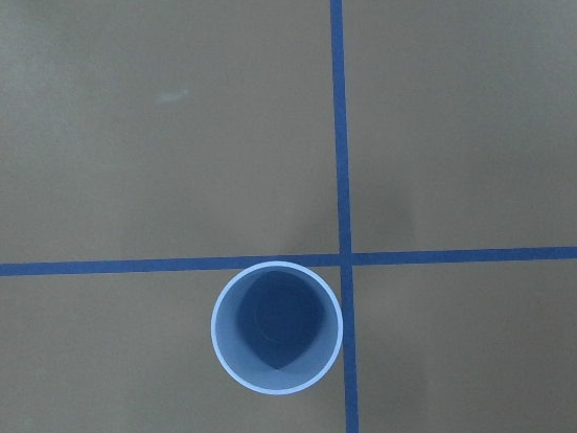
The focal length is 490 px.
distance from camera to the small light blue plastic tumbler @ column 275, row 326?
Close to 0.394 meters.
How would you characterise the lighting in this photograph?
Somewhat dim and mostly even
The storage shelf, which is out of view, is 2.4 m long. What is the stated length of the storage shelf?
The storage shelf is stated to be 2.4 m long.
is the camera less than 1 meter away from pixel column 566, row 234
Yes
How far is pixel column 475, row 244 from me, looking through this camera?
I'd say 0.397 meters.
Give the depth of pixel column 557, row 8 relative to the camera.
Roughly 0.416 meters from the viewpoint.
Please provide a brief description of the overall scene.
A blue cup is seen from above on a plain grey-brown surface. Two dark blue lines cross on the surface, dividing it into four sections, and the cup sits in the lower left section close to the crossing.
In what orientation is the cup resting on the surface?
Upright, with its opening facing up
